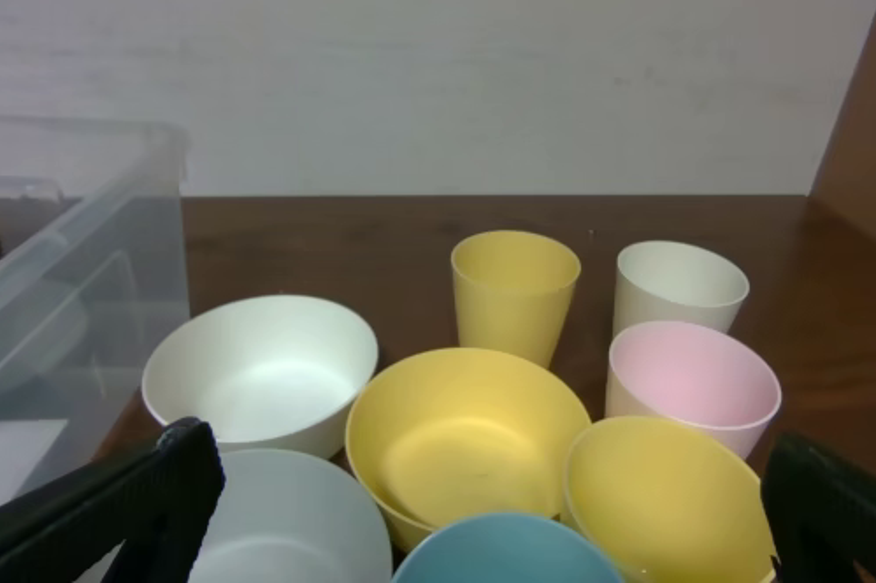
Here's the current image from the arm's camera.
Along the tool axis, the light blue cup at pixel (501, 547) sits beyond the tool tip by 6.4cm.
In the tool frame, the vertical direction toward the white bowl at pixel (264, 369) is down.
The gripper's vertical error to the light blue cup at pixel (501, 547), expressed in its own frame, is 9.7cm down.
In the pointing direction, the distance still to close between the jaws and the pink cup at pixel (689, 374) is 18.4cm.
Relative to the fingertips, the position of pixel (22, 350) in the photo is higher.
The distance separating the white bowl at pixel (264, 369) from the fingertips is 29.6cm.
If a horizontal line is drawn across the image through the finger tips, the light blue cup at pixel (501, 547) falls below it.
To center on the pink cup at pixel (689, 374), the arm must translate right.
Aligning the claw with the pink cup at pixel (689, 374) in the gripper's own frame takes 11.0cm right and 11.0cm down.
